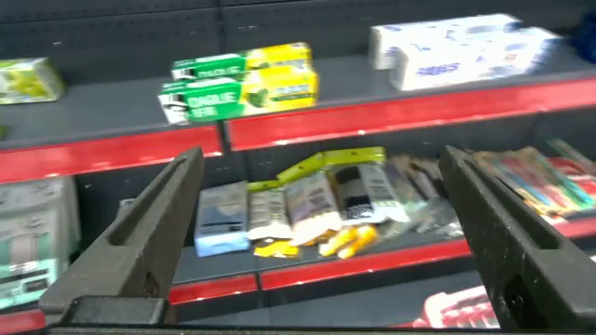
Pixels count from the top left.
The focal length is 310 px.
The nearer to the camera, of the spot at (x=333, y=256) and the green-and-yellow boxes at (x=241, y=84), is the green-and-yellow boxes at (x=241, y=84).
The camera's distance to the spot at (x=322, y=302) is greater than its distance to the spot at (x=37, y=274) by 35.3 cm.
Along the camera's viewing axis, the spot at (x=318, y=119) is 39.8 cm out.
